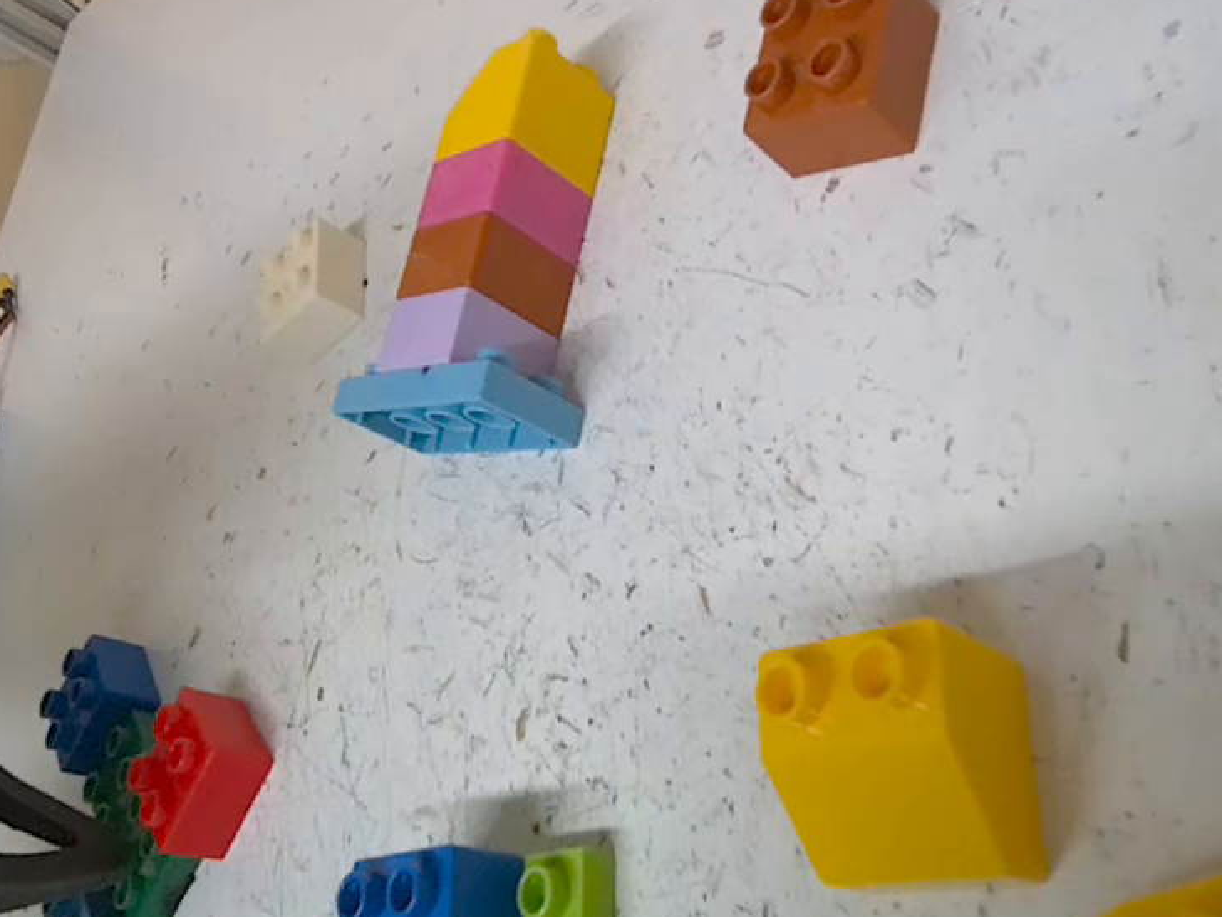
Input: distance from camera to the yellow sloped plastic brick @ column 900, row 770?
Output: 6.4 inches.
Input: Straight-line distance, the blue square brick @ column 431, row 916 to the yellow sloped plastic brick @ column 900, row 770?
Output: 4.0 inches.
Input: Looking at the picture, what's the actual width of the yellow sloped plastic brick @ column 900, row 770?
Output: 1.5 inches.
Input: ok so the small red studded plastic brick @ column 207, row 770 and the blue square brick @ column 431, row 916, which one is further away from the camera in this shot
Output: The small red studded plastic brick.
